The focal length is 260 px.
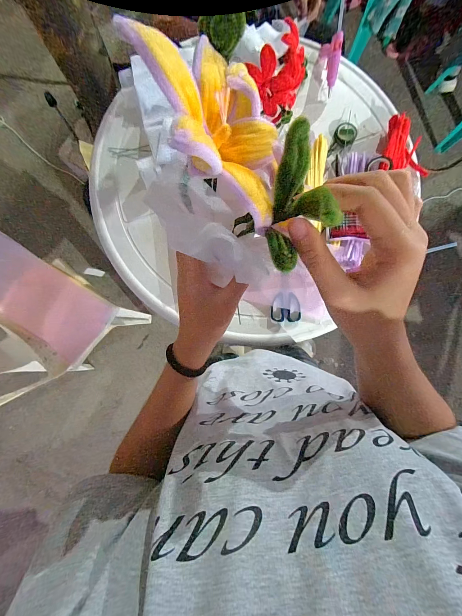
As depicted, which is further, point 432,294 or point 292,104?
point 432,294

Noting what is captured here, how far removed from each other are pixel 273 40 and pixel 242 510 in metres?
0.883

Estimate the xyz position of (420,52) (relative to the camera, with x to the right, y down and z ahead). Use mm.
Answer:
(1039, -1401, 1426)

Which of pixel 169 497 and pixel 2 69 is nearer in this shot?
pixel 169 497

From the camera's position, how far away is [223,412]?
0.309 meters

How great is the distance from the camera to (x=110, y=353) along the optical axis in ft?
4.329

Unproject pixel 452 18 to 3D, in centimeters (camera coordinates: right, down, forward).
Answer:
(110.8, -144.8, 130.4)

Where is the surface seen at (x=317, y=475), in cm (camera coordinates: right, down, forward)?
(6.9, 13.3, 20.6)

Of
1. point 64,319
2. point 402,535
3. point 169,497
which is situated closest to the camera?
point 402,535

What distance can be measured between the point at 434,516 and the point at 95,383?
144.8cm

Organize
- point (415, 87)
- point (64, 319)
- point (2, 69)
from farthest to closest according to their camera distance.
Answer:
point (415, 87), point (2, 69), point (64, 319)

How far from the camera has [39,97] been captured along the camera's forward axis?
1324 mm

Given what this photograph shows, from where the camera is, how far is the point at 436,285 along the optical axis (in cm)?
146.4

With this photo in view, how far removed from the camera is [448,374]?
138.6 centimetres

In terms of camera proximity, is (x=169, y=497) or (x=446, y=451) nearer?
(x=169, y=497)

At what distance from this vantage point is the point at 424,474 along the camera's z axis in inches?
7.67

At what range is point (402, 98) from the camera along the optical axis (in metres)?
1.594

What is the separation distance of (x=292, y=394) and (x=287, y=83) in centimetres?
69.4

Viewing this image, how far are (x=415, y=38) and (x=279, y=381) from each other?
2074 millimetres

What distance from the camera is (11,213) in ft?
4.328

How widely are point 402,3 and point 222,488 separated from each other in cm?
193.6

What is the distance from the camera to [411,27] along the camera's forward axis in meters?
1.377

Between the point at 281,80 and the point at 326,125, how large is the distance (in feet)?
0.578
